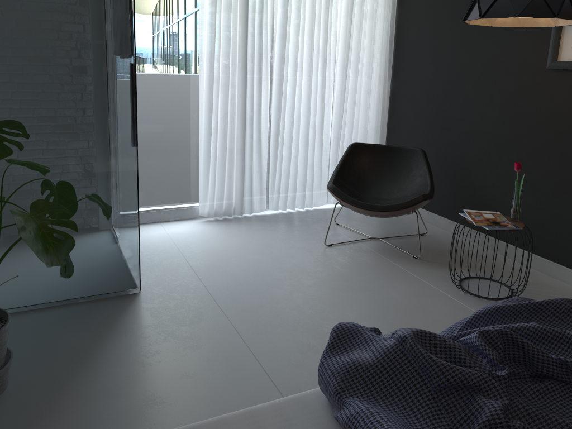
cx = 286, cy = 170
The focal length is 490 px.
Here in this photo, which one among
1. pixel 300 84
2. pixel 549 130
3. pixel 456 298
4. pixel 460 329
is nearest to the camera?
pixel 460 329

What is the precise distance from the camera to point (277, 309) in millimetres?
2665

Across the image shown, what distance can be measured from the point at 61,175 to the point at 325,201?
2595 mm

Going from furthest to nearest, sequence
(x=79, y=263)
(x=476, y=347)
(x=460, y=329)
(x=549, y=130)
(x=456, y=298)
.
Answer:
1. (x=549, y=130)
2. (x=456, y=298)
3. (x=79, y=263)
4. (x=460, y=329)
5. (x=476, y=347)

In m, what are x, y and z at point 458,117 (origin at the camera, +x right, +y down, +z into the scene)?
(1.36, -0.42, 3.91)

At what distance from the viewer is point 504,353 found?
1277mm

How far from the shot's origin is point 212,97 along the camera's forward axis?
12.7ft

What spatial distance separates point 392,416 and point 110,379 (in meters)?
1.40

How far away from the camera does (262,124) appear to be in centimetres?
418

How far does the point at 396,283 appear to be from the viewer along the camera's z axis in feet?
10.0

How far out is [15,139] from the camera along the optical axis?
237 centimetres

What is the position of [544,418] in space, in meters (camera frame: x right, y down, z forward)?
(0.59, 0.56, 1.12)

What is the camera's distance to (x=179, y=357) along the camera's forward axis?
86.8 inches

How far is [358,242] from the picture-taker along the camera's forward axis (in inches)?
147

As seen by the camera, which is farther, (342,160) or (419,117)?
(419,117)

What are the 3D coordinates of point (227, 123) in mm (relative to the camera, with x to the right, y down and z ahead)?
(-475, -377, 3977)

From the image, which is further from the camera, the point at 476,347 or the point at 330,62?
the point at 330,62

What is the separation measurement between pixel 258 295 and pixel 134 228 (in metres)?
0.79

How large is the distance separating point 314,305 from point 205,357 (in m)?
0.74

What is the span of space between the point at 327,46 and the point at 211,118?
1.18 metres

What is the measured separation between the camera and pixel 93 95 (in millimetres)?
2481

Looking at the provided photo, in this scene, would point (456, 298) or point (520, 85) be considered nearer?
point (456, 298)

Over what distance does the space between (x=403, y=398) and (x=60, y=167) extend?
2.02 metres
